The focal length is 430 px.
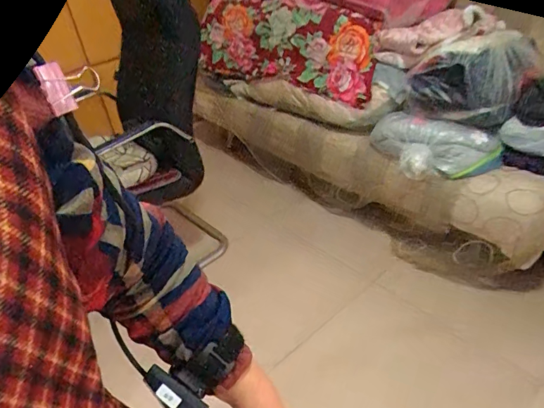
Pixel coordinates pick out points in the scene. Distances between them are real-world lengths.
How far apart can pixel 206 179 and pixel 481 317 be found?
129.9cm

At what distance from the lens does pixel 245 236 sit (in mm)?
2004

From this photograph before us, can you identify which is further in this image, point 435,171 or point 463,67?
point 435,171

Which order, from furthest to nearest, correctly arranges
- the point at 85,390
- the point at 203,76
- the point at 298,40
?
the point at 203,76, the point at 298,40, the point at 85,390

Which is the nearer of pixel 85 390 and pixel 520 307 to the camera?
pixel 85 390

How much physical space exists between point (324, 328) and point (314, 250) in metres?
0.324

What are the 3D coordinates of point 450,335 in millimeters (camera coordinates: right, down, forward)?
(621, 458, 1502)

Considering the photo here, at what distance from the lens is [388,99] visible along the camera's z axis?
1.471 m

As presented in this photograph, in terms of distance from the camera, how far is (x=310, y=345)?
1.787 metres

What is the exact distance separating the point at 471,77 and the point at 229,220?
1.182 m

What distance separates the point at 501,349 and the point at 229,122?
1.562 m

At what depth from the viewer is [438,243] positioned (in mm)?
1574

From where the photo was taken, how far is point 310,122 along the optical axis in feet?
5.814

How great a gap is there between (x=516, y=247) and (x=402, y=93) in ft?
2.130

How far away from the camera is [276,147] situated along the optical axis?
207.9cm

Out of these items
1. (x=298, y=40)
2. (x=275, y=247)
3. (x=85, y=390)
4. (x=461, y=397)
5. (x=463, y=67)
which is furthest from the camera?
(x=275, y=247)

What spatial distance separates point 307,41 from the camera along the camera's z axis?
1691 mm

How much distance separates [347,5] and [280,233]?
96.8cm

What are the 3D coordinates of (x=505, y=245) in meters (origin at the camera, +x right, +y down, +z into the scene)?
(0.769, 0.138, 1.419)

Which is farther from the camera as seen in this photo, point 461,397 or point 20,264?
point 461,397

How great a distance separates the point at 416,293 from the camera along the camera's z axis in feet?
5.244

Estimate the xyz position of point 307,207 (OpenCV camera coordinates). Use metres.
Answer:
(0.155, 0.014, 1.903)

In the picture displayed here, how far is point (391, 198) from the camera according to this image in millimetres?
1687
